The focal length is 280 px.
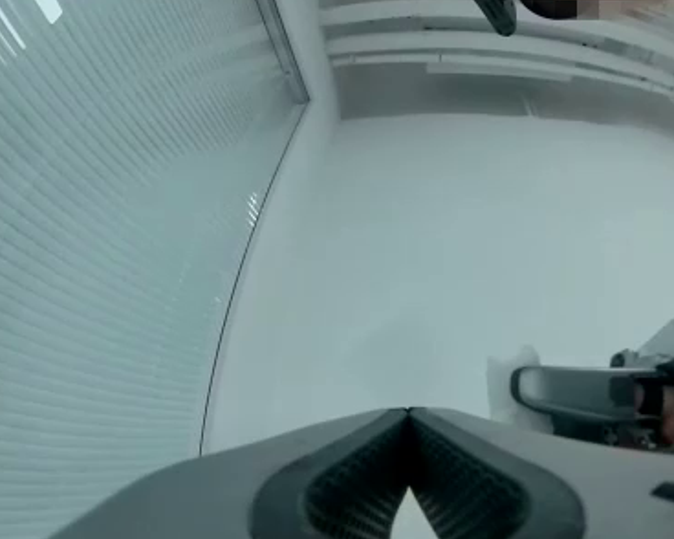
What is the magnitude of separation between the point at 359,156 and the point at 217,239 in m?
0.832

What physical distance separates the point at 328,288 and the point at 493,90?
1.477m

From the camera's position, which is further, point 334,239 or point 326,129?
point 326,129

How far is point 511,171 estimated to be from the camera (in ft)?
3.324

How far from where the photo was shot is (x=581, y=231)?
808 mm

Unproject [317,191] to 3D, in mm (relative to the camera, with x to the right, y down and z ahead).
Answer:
(-95, -358, 1269)

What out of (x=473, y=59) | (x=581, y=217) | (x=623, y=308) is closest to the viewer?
(x=623, y=308)

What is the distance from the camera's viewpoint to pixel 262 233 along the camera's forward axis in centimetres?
94.3

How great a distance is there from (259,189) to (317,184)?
1.391 feet

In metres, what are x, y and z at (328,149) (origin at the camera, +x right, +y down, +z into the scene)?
(-0.058, -0.621, 1.386)

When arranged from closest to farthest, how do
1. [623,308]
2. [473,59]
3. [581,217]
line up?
[623,308] → [581,217] → [473,59]

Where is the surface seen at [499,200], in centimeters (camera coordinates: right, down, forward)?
(64.7, -28.7, 97.3)

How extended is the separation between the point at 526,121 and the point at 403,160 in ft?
2.348

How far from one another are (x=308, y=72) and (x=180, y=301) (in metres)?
1.117

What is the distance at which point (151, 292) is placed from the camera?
57.3 centimetres

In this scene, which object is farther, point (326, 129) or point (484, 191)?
point (326, 129)

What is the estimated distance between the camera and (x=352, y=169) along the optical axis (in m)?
1.271

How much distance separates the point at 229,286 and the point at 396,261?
570 mm

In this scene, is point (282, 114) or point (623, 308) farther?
point (282, 114)

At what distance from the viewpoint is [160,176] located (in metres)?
0.582

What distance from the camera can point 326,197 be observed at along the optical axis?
123.9cm

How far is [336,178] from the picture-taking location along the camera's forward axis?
1.275 meters

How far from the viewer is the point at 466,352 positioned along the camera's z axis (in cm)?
79.3
